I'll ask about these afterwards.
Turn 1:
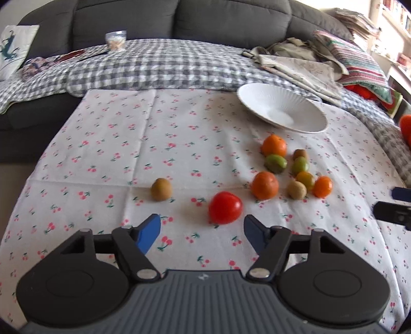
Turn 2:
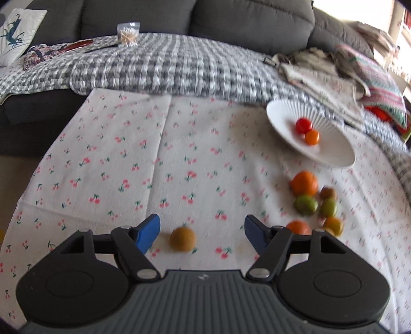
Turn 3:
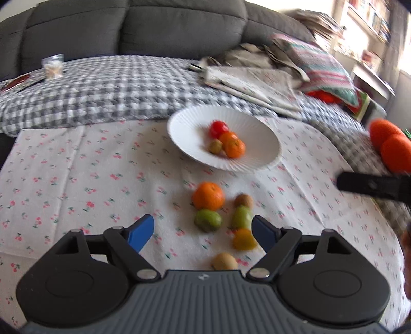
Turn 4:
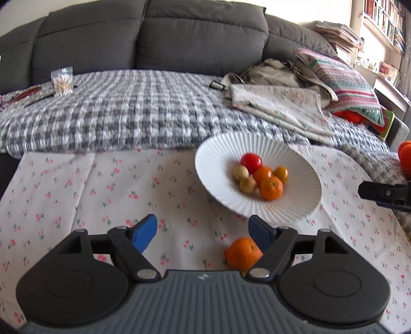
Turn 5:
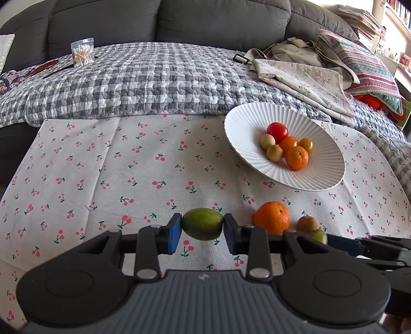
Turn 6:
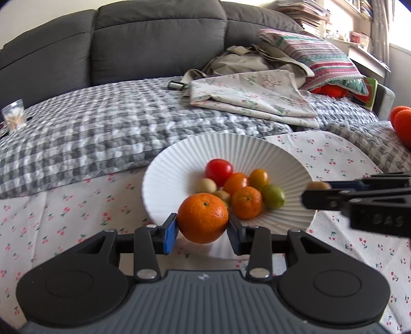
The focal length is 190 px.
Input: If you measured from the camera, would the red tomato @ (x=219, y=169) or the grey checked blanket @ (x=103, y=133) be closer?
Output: red tomato
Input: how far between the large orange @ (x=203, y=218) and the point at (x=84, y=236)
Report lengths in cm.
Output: 17.3
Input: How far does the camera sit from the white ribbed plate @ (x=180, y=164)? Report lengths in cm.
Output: 27.3
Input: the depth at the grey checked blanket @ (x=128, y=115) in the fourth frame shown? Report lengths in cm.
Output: 35.5
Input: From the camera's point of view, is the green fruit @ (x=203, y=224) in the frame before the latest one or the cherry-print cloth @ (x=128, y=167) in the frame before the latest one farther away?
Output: cherry-print cloth
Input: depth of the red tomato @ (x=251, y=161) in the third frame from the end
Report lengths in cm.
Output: 32.0
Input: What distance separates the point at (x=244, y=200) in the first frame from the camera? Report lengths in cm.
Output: 24.6
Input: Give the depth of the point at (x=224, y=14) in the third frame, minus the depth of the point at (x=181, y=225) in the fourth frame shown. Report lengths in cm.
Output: 46.1
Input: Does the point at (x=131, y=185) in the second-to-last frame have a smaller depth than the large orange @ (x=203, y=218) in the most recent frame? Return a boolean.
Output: False
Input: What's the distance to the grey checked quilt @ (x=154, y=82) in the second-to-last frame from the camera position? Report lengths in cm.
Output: 34.6
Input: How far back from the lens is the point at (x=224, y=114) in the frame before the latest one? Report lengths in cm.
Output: 36.7
